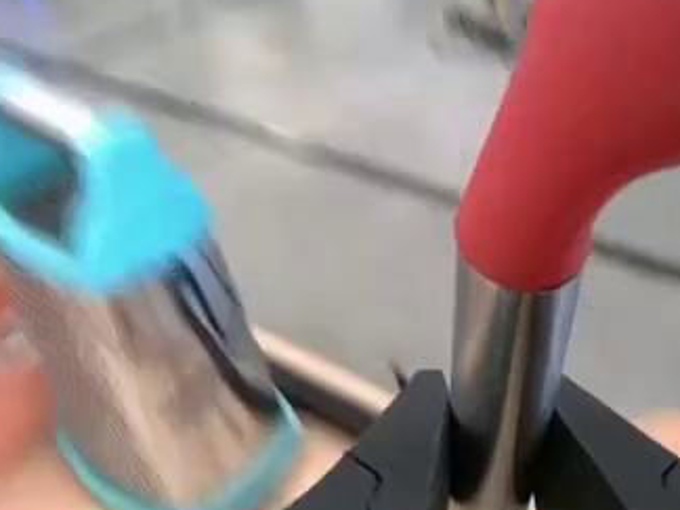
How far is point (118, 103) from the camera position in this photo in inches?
120.57

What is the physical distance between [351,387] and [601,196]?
0.447m

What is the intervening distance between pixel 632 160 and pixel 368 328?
70.17 inches

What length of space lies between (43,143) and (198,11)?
3.830 m

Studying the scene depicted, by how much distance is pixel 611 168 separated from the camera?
0.062 metres

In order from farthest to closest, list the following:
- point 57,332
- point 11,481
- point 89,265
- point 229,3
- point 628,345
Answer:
point 229,3 > point 628,345 > point 11,481 > point 57,332 > point 89,265

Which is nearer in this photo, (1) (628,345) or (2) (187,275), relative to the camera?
(2) (187,275)

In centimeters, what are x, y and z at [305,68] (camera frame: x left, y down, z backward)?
(14.5, -85.6, -323.4)

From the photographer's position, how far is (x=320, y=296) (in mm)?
1952

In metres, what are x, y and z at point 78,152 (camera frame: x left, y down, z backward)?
(0.112, -0.044, -0.316)

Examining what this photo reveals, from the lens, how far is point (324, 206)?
2315 mm

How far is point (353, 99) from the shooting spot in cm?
294.3

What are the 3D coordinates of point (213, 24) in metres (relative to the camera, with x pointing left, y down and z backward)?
(0.651, -1.214, -3.774)

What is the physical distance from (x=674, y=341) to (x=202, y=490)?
1583mm

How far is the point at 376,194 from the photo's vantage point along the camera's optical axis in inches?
92.47

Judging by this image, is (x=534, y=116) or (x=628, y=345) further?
(x=628, y=345)

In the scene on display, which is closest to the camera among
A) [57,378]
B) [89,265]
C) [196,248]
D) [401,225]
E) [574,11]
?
[574,11]

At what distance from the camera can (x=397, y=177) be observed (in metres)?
2.426

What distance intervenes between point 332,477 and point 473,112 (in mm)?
2832

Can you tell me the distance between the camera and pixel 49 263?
1.069 ft

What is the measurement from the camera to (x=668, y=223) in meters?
2.072

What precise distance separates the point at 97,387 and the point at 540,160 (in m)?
0.355

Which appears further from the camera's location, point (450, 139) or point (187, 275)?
point (450, 139)
